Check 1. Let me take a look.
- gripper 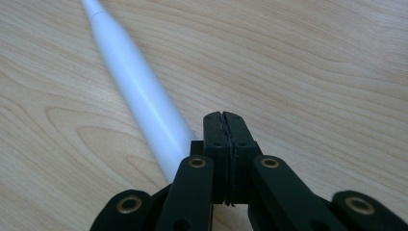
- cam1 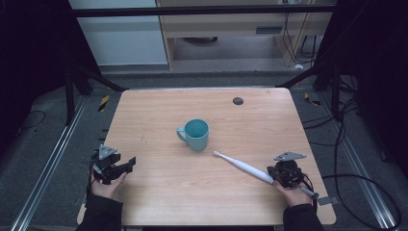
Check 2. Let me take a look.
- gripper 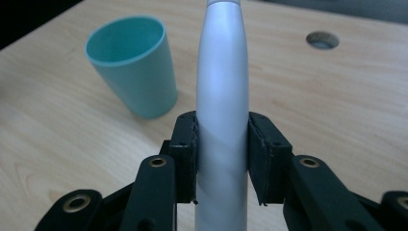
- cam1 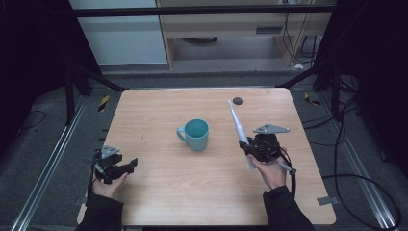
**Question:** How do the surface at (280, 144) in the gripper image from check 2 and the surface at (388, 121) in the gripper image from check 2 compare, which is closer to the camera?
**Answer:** The surface at (280, 144) in the gripper image from check 2

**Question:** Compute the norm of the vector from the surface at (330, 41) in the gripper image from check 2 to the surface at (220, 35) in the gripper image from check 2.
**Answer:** 325 mm

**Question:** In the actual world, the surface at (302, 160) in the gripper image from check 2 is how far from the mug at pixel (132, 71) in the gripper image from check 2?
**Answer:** 175 mm

